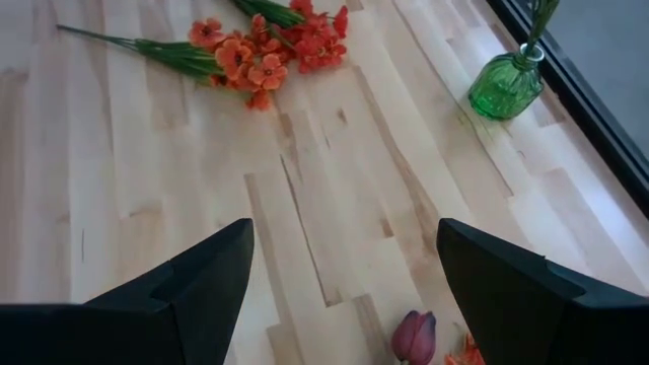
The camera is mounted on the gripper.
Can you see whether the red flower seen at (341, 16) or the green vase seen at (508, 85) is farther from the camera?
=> the red flower
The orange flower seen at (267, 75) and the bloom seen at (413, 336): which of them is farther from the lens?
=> the orange flower
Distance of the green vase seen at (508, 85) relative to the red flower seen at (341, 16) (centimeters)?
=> 21.7 centimetres
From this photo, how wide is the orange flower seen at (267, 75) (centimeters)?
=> 3.6 centimetres
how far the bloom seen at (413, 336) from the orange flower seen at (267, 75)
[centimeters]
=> 29.0 centimetres
